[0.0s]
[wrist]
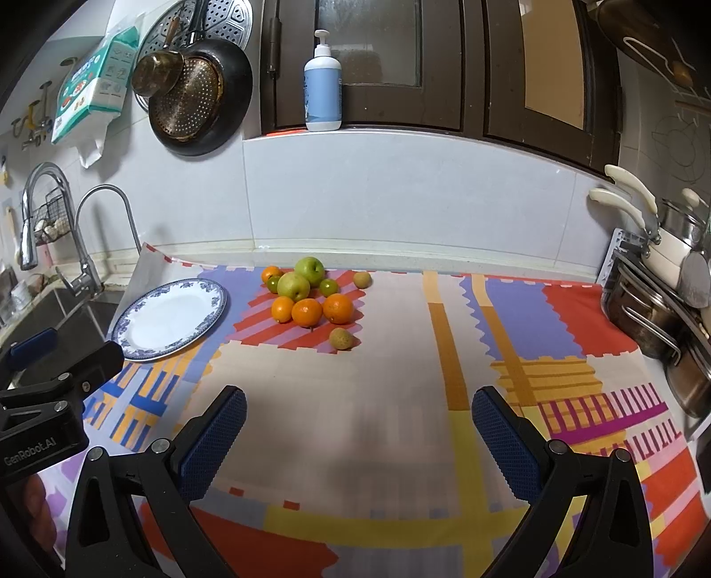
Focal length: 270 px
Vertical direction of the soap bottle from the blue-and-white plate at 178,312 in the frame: up
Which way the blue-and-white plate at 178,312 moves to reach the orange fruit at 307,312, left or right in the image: right.
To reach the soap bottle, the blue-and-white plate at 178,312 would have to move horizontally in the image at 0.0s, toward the right.
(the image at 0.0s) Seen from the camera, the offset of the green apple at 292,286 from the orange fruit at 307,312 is 1.1 inches to the left, 1.4 inches up and 1.3 inches forward.
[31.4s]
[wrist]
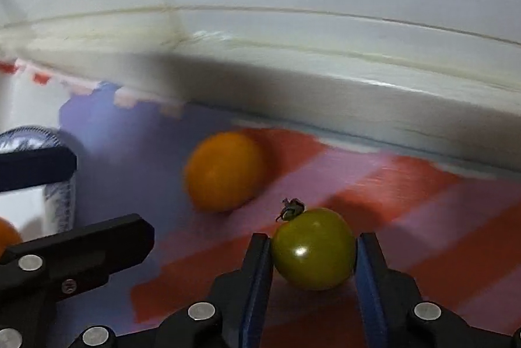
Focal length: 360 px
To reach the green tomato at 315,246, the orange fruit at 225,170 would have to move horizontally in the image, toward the right.
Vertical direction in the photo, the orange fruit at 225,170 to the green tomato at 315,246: down.
